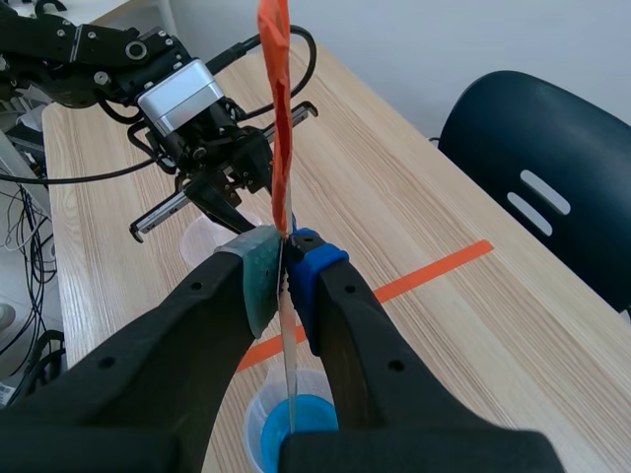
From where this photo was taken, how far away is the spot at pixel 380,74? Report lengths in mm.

approx. 1033 mm

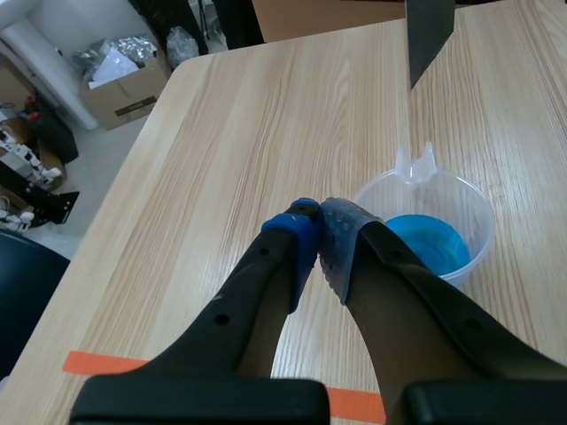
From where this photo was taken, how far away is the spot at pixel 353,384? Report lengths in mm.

approx. 266 mm

